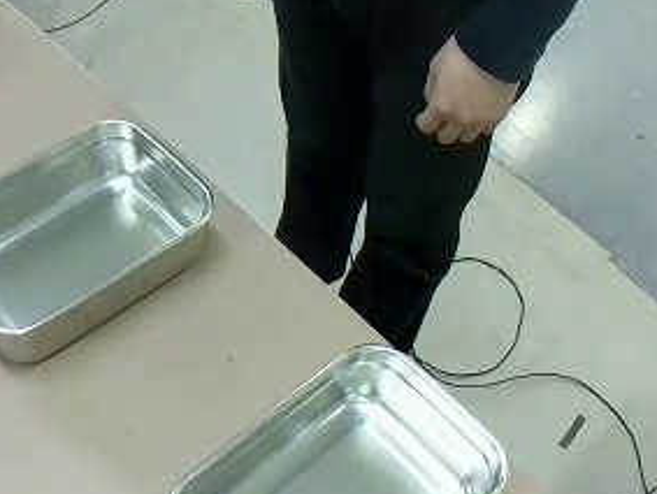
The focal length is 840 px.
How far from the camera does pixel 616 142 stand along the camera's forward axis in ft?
7.04

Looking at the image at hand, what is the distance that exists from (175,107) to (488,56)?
137.1cm

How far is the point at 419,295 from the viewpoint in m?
1.31

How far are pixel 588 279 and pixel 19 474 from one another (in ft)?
5.10

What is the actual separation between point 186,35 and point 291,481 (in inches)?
72.67

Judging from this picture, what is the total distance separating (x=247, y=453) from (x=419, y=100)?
0.57 m

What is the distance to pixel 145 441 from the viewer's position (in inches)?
20.28

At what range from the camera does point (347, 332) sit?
0.59 meters

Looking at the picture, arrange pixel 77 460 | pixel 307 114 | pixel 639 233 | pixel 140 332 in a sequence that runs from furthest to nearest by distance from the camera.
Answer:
pixel 639 233, pixel 307 114, pixel 140 332, pixel 77 460

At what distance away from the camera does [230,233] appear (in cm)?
63.0

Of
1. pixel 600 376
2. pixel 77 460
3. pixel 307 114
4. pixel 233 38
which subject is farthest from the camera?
pixel 233 38

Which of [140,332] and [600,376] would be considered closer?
[140,332]

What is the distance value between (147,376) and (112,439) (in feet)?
0.17

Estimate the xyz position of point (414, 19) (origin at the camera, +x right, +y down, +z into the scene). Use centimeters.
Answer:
(9.4, -23.6, 85.6)

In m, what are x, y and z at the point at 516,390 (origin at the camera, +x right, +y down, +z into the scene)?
(0.377, 0.277, 1.622)

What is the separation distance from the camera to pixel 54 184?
1.973 feet

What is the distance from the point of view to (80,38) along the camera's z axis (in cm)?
212.9

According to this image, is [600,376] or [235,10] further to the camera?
[235,10]

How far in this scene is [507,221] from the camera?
1.91 meters

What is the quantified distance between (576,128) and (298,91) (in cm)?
122.8

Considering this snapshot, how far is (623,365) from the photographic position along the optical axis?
1.70 metres

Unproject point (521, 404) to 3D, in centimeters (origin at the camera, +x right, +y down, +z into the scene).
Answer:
(38.4, 30.2, 160.4)

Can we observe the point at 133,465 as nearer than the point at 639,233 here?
Yes
